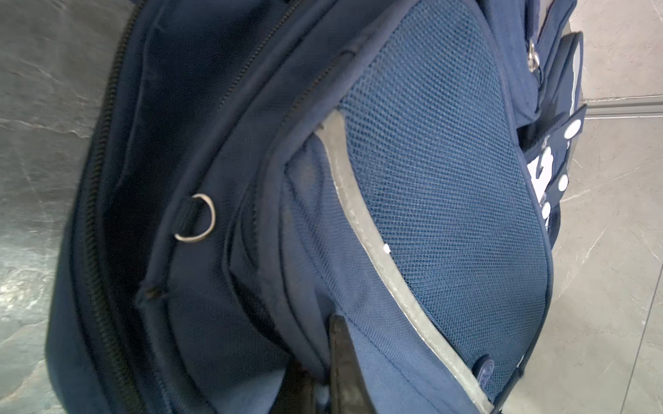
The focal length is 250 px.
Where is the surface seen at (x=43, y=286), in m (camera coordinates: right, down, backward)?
(-0.127, 0.033, -0.108)

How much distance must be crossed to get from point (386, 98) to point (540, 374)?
857 millimetres

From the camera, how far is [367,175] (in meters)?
0.089

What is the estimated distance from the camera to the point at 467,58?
0.320ft

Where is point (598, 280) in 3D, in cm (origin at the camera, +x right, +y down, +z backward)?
(63.0, 16.0, -61.7)

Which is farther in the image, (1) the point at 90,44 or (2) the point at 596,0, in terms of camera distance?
(2) the point at 596,0

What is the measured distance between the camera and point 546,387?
2.084ft

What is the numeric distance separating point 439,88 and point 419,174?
0.031 m

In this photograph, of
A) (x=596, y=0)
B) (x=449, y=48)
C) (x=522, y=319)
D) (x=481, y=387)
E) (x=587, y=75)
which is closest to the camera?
(x=449, y=48)

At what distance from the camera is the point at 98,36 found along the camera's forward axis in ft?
0.331

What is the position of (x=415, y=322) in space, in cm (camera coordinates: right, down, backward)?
(4.1, 5.2, -12.6)

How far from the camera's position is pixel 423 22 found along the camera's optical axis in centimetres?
8.0

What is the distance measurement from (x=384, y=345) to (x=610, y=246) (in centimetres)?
80.4

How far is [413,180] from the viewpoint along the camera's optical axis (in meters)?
0.101

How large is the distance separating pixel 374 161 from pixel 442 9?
5.3cm

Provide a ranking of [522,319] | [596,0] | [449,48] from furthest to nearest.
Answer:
[596,0] > [522,319] > [449,48]

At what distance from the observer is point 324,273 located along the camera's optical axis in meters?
0.094

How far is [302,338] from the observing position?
0.078 meters

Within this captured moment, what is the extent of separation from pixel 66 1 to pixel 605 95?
0.946 meters

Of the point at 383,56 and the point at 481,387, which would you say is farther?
the point at 481,387

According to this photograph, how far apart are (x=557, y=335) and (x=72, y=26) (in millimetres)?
928

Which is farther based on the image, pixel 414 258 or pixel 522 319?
pixel 522 319

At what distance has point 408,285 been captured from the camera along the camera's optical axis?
4.67 inches
